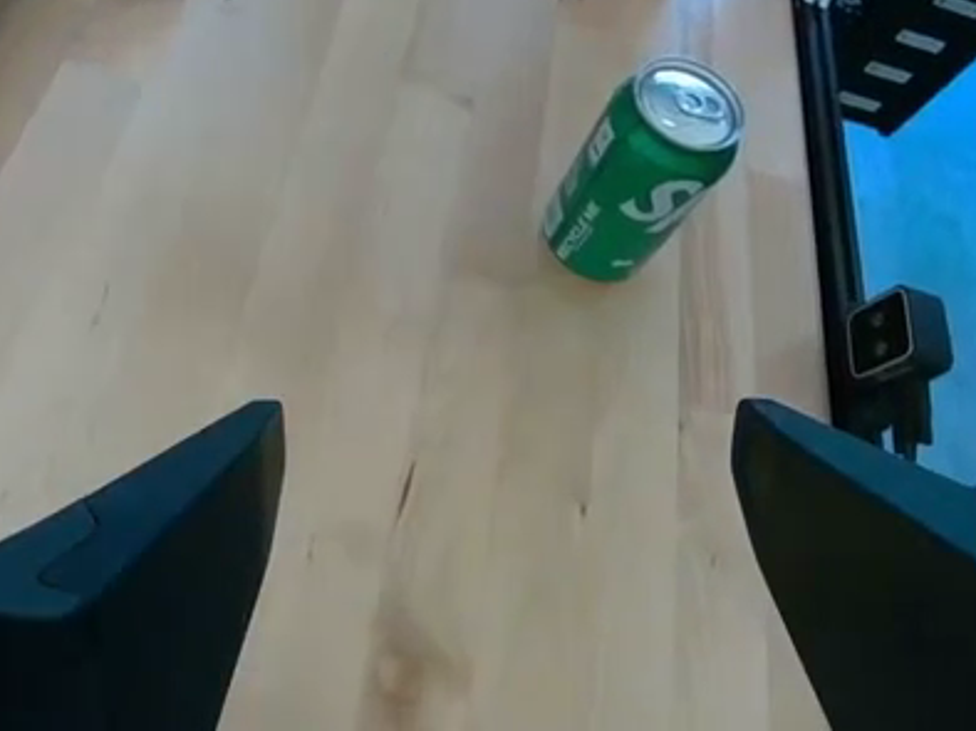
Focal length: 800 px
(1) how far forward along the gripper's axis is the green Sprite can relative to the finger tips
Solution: ~28.2 centimeters
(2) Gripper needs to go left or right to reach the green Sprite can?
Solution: right
